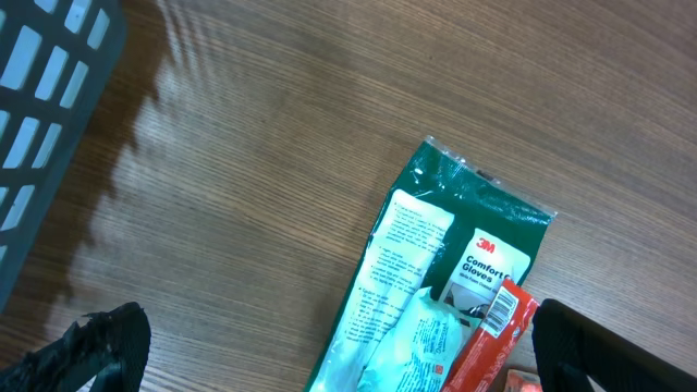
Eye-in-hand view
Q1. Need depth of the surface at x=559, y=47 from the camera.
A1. 302 millimetres

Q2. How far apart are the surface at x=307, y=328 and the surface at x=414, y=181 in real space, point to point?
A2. 138 millimetres

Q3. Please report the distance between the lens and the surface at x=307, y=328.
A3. 269 millimetres

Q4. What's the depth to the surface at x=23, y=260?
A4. 235 millimetres

